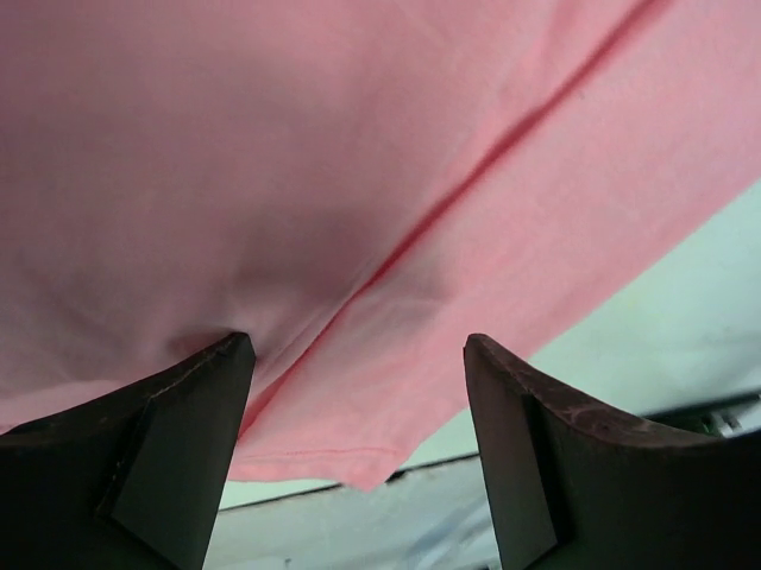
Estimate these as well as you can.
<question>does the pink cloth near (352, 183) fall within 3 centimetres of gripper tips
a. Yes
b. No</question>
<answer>b.</answer>
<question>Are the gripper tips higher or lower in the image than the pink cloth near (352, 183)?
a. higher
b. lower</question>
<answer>b.</answer>
